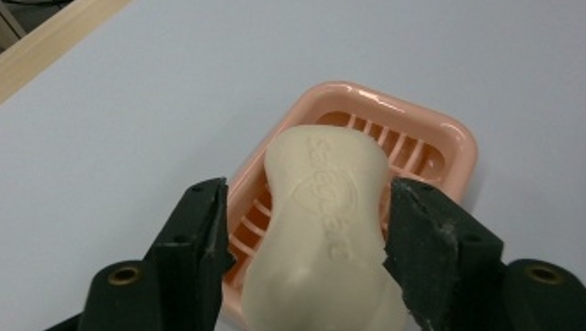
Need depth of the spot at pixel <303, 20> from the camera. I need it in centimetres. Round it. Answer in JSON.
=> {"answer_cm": 29}
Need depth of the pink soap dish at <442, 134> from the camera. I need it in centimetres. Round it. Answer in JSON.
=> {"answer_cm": 18}
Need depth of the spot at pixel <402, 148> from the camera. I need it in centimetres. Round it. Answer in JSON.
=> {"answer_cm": 19}
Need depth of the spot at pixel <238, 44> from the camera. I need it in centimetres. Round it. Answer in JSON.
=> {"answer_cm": 28}
